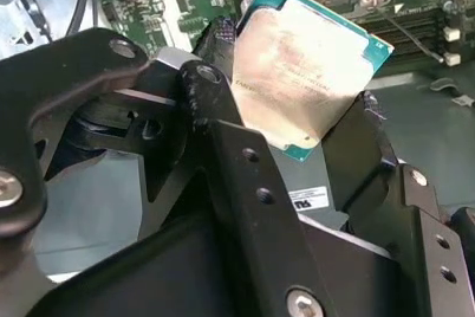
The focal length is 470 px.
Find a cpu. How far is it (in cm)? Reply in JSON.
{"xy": [295, 79], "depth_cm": 14.3}
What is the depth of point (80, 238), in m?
0.286
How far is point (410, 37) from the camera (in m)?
0.329
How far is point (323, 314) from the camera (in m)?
0.063
